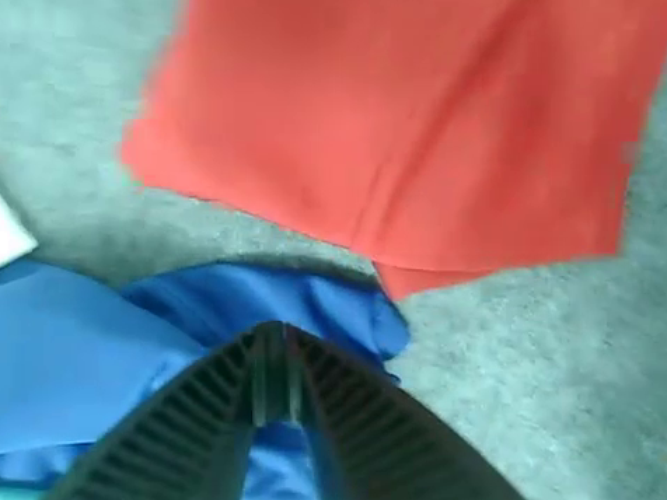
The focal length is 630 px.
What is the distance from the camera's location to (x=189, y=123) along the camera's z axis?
0.232 m

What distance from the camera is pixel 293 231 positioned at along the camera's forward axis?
0.796ft

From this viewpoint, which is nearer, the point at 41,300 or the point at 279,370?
the point at 279,370

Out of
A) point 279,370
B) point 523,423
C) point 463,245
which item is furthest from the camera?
point 523,423

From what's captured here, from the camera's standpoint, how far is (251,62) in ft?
0.721

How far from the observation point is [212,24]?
21.9 centimetres

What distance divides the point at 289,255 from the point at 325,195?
0.097 ft

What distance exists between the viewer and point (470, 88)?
215mm

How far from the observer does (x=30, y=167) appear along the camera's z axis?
251 mm

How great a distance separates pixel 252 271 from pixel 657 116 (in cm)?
15.2

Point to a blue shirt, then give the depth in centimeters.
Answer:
(44, 378), 20.8 centimeters

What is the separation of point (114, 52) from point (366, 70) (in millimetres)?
96

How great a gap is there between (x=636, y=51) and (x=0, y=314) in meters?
0.233

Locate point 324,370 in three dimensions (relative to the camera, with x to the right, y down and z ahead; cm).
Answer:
(-0.2, 2.2, 11.8)

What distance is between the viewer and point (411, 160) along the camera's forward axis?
0.732ft

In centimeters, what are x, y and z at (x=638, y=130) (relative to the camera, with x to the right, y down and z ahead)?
(10.3, -4.0, 21.7)

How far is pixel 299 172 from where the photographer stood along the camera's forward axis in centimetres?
23.0

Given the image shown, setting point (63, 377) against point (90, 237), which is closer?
point (63, 377)
